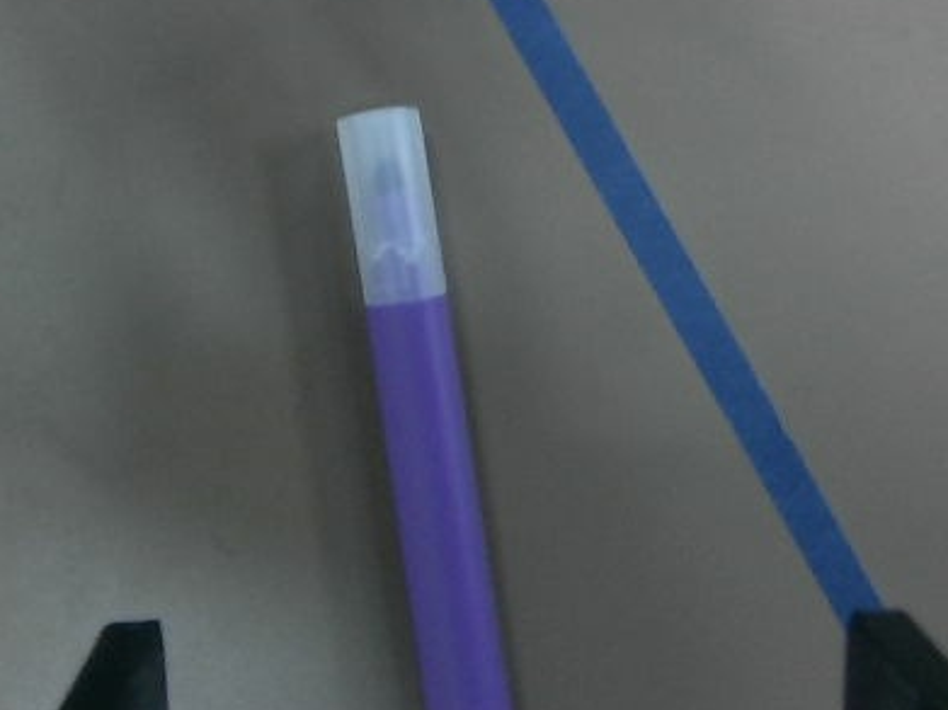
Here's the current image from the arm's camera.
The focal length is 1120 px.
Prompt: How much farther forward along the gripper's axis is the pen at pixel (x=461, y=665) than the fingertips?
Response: 4.6cm.

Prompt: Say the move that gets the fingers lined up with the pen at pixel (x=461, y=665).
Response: 0.3cm left; 2.7cm down.

